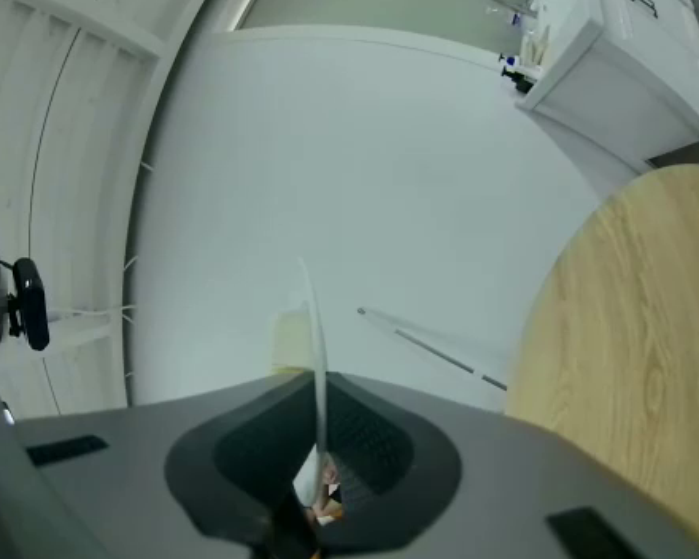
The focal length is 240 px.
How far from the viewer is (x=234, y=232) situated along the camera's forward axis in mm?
1075

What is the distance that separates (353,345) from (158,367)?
1.563m

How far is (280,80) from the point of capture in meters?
0.878

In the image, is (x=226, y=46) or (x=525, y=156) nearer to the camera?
(x=525, y=156)

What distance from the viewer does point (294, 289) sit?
1052 mm

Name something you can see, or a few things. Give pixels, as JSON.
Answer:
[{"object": "counter", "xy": [664, 334]}]

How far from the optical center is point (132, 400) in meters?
1.734

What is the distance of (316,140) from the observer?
90.3 cm

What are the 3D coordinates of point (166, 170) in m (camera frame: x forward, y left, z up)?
(1.123, 1.097, 0.643)

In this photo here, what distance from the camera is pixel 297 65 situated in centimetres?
84.8

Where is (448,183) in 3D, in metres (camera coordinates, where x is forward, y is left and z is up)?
(0.826, -0.374, 0.352)

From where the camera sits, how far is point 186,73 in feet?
3.202

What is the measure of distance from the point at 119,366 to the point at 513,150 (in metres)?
2.846

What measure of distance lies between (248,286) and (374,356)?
0.670m

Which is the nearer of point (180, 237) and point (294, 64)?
point (294, 64)

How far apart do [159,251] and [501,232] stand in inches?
70.87

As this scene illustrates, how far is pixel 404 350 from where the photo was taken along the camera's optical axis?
98.4 centimetres

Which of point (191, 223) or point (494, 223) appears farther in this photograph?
point (191, 223)
